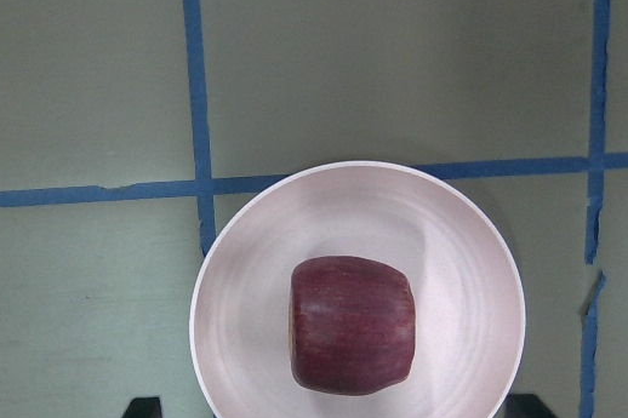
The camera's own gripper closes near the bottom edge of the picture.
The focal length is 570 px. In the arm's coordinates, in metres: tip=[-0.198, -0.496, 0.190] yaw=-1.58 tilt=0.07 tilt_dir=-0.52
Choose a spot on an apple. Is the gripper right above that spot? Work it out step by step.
Apple: pixel (352, 307)
Where the gripper would land: (312, 315)
Error right in the picture ≈ 0.020 m
Error up in the picture ≈ 0.004 m
Picture right, in the arm's axes = (cos(yaw), sin(yaw)) = (cos(-1.58), sin(-1.58)) = (-0.009, -1.000)
Picture up, in the arm's axes = (-sin(yaw), cos(yaw)) = (1.000, -0.009)
Move = error right · picture right + error up · picture up = 0.020 · (-0.009, -1.000) + 0.004 · (1.000, -0.009) = (0.004, -0.020) m
Target = tip + move = (-0.198, -0.496) + (0.004, -0.020) = (-0.194, -0.516) m
Distance to move = √(0.004² + (-0.020)²) = 0.02040 m
Lined up (within 0.02 m)? 0.02040 ≥ 0.02, so no
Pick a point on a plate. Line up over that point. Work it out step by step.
Plate: pixel (390, 215)
Where the gripper would land: (312, 315)
Error right in the picture ≈ 0.052 m
Error up in the picture ≈ 0.046 m
Picture right, in the arm's axes = (cos(yaw), sin(yaw)) = (cos(-1.58), sin(-1.58)) = (-0.009, -1.000)
Picture up, in the arm's axes = (-sin(yaw), cos(yaw)) = (1.000, -0.009)
Move = error right · picture right + error up · picture up = 0.052 · (-0.009, -1.000) + 0.046 · (1.000, -0.009) = (0.046, -0.052) m
Target = tip + move = (-0.198, -0.496) + (0.046, -0.052) = (-0.152, -0.548) m
Distance to move = √(0.046² + (-0.052)²) = 0.069 m
Lined up before the move (within 0.02 m)? 0.069 ≥ 0.02, so no
